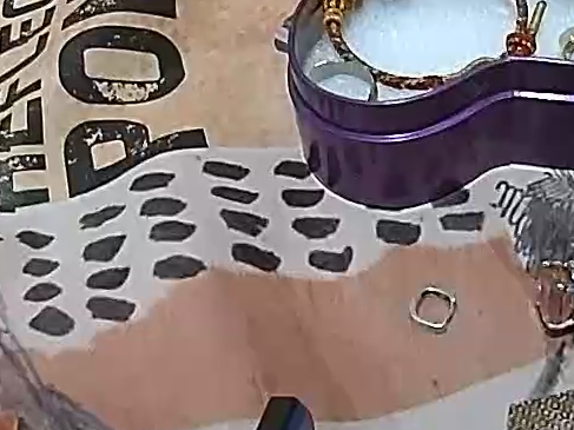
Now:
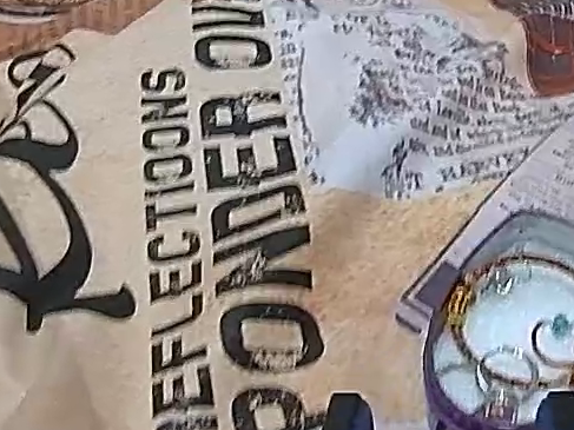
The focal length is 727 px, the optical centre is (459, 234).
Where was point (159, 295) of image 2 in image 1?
[8, 45]
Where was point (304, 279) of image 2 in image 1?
[166, 7]
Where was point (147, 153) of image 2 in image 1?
out of view
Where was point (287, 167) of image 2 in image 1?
out of view
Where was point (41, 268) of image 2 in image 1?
out of view
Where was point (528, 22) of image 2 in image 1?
out of view
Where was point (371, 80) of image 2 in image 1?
out of view
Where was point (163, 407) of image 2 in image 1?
out of view
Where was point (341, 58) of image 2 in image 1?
out of view
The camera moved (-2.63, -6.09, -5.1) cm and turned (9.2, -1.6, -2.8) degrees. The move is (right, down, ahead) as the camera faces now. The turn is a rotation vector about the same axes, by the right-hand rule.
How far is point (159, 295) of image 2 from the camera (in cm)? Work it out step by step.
Match in image 1: (8, 45)
Lens distortion: too large to triangulate
Depth by eye ~ 26.9 cm
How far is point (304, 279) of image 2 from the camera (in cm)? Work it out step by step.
Match in image 1: (166, 7)
Lens distortion: too large to triangulate
Depth by eye ~ 27.8 cm
